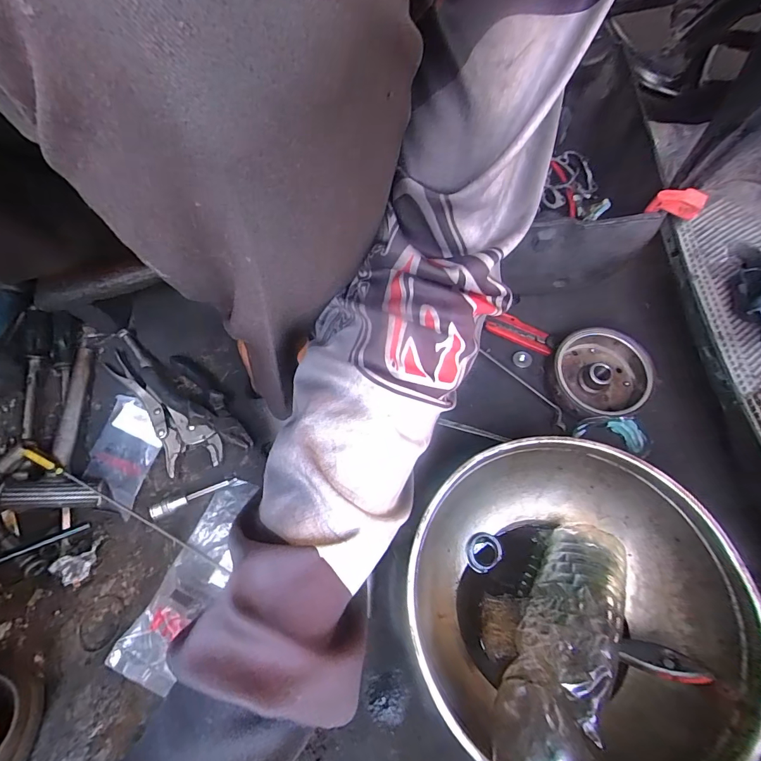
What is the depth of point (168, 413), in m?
0.508
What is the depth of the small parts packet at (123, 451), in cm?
50.5
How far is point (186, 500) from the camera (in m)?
0.457
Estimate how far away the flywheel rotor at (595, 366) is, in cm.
48.2
